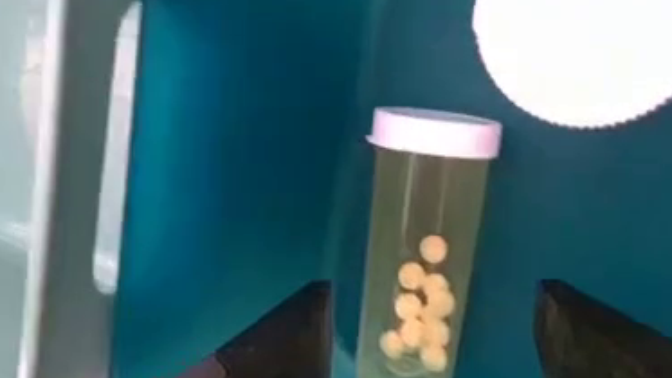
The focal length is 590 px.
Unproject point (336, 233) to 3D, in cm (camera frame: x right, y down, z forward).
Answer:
(0.0, 1.1, 14.8)

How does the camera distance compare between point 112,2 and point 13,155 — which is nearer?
point 112,2

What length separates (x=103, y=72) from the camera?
0.268 ft

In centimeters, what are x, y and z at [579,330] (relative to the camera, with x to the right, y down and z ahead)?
(3.6, 2.1, 8.3)

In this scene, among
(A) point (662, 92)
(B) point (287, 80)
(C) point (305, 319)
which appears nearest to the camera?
(A) point (662, 92)

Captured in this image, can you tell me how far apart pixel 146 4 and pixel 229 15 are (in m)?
0.017

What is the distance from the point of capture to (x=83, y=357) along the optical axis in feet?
0.304

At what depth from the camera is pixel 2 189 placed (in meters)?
0.197

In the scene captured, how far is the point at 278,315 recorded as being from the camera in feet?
0.289

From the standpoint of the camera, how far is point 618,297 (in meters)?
0.123

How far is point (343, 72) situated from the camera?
135mm

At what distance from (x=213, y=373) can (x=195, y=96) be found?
0.157 ft

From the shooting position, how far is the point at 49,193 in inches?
3.10

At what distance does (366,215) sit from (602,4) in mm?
90

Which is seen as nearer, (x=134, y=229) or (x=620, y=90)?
(x=620, y=90)

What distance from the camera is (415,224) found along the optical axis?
120 millimetres

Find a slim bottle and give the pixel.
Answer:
[426,243]

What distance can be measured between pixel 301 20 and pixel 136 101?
0.042 metres
